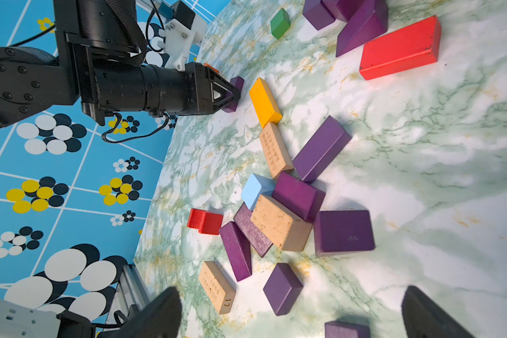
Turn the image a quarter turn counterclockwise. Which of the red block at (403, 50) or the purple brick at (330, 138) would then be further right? the purple brick
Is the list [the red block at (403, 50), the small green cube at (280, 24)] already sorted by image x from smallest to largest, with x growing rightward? no
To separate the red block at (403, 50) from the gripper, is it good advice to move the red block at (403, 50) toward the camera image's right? yes
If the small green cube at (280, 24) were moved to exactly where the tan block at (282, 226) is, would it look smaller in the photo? no
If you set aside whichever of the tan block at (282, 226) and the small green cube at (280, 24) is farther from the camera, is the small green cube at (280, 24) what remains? no
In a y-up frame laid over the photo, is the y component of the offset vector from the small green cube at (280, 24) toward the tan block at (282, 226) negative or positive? negative
